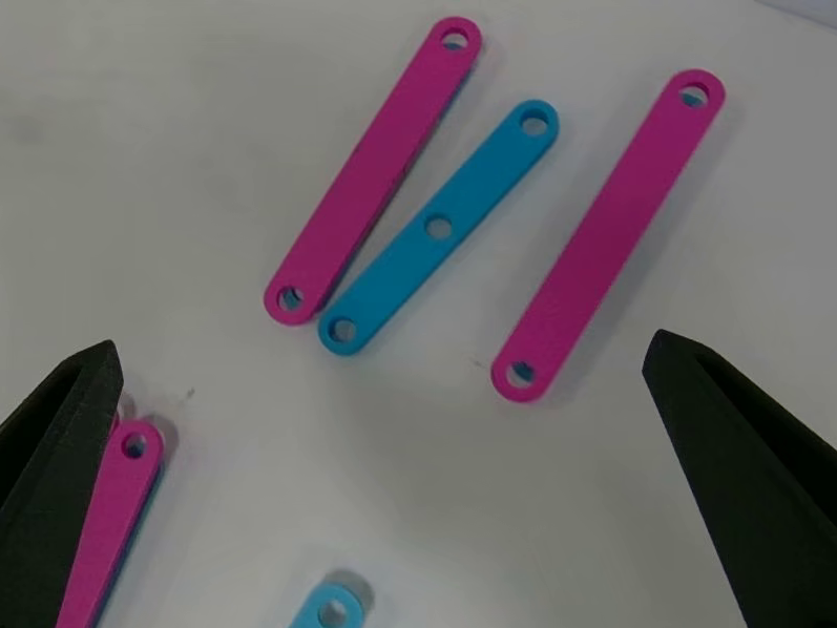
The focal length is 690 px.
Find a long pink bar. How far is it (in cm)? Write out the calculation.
Position in the image: (673, 129)
Edges: (507, 397), (709, 73)
Size in pixels = √((709 - 507)² + (397 - 73)²) = 382 px
True size ≈ 12.9 cm
Distance = focal length × true size / size in pixels = 690 × 12.9 / 382 = 23.3 cm
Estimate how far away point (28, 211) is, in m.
0.28
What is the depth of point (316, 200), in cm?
25.8
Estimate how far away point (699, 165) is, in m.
0.24
